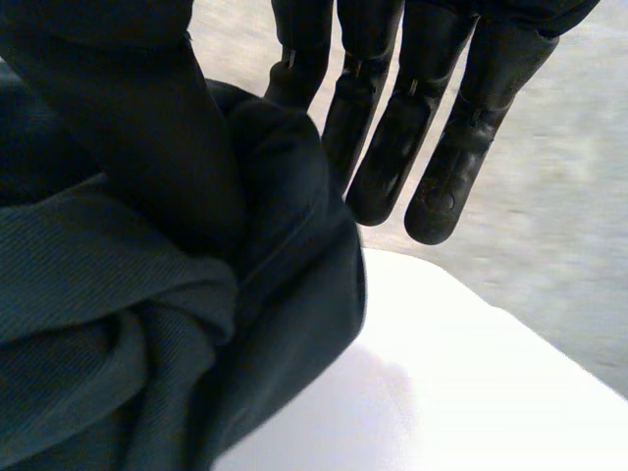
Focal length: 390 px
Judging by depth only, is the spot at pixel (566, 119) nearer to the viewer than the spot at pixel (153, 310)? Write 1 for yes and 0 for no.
0

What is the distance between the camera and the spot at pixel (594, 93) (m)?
0.471

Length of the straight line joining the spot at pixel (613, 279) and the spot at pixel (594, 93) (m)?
0.250

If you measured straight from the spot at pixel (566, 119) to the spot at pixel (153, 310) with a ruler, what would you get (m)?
0.558

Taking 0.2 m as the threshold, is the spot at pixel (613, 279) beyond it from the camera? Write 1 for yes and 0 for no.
1

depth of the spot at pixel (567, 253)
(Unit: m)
0.513

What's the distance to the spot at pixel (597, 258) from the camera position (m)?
0.517

